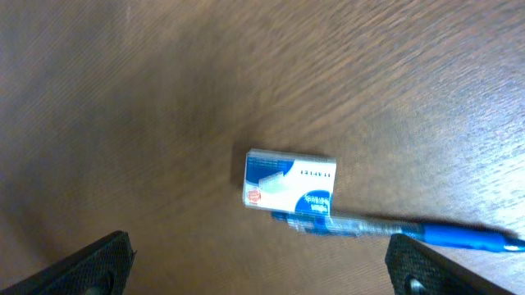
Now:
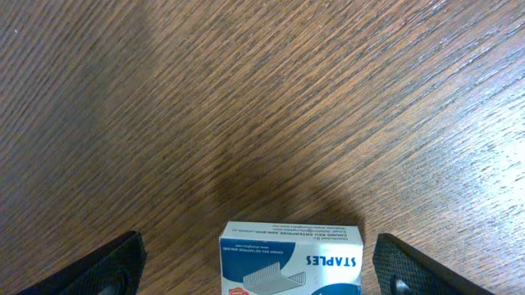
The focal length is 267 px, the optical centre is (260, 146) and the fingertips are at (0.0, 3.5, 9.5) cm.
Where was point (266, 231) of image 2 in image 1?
[276, 155]
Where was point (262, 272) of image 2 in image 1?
[271, 177]
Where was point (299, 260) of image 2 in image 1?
[295, 172]
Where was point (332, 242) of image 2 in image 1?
[318, 162]
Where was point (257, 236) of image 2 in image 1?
[271, 156]
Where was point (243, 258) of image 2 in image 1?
[260, 169]
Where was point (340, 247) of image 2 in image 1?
[322, 165]
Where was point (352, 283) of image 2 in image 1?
[328, 190]
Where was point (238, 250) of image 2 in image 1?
[258, 164]
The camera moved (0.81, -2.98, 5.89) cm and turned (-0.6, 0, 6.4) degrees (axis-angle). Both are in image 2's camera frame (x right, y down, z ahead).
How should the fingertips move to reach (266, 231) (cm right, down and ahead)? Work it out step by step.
Same point in image 1: (276, 155)
Lens distortion: small
Corrected for the turn = (276, 155) rotated by (0.6, 0, -6.4) degrees = (277, 150)
Shift in y = 150 - 231 = -81 px
Pixels from centre = 150 - 146 = 4 px
Depth = (focal length * move down - pixels from centre * move ahead) / shift = (267 * (-2.98) - 4 * 5.89) / (-81) = (-795.66 - 23.56) / (-81) = -819.22 / (-81) = 10.1 cm
Right of the camera = (x - centre x) * depth / focal length = (266 - 260) * 10.1 / 267 = 0.2 cm
Down from the camera = (y - centre y) * depth / focal length = (231 - 146) * 10.1 / 267 = 3.2 cm
From the fingertips = (right, down, depth) - fingertips = (0.2, 3.2, 10.1) - (0.0, 3.5, 9.5) = (0.2, -0.3, 0.6) cm
Between the fingers? maybe
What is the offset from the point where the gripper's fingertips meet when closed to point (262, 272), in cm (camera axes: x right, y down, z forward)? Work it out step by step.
Same point in image 1: (271, 177)
Lens distortion: small
Corrected for the turn = (271, 177) rotated by (0.6, 0, -6.4) degrees = (274, 173)
Shift in y = 173 - 272 = -99 px
Pixels from centre = 173 - 146 = 27 px
Depth = (focal length * move down - pixels from centre * move ahead) / shift = (267 * (-2.98) - 27 * 5.89) / (-99) = (-795.66 - 159.03) / (-99) = -954.69 / (-99) = 9.6 cm
Right of the camera = (x - centre x) * depth / focal length = (262 - 260) * 9.6 / 267 = 0.1 cm
Down from the camera = (y - centre y) * depth / focal length = (272 - 146) * 9.6 / 267 = 4.5 cm
From the fingertips = (right, down, depth) - fingertips = (0.1, 4.5, 9.6) - (0.0, 3.5, 9.5) = (0.1, 1.0, 0.1) cm
Between the fingers? maybe
